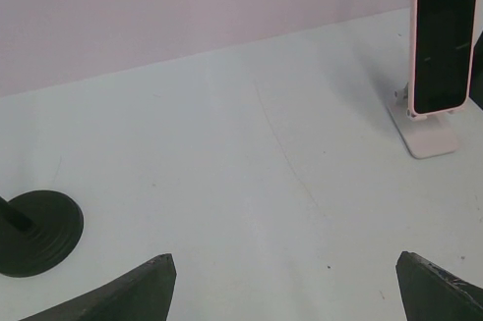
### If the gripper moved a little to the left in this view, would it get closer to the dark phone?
no

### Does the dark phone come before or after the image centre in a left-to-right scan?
after

